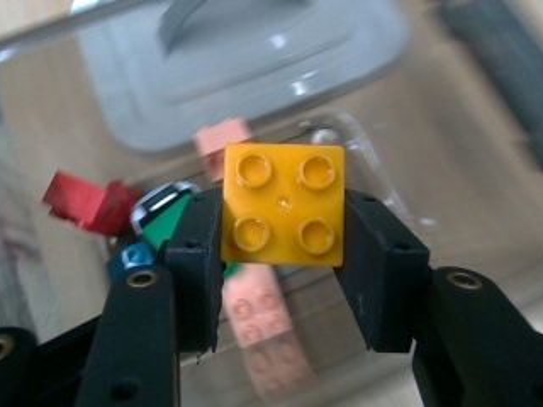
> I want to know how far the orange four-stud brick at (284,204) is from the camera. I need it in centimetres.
10.2 centimetres
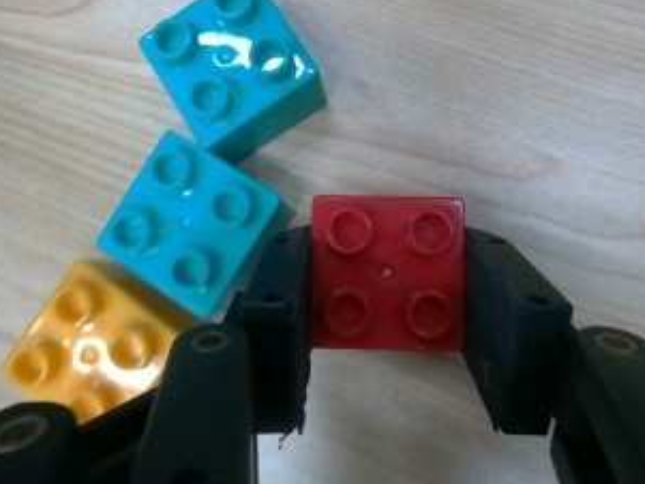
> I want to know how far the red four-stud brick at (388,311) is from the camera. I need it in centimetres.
9.0 centimetres
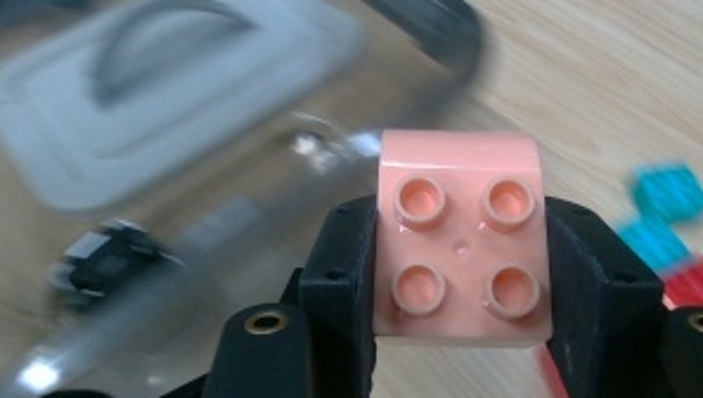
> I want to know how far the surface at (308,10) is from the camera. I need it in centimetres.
41.2 centimetres
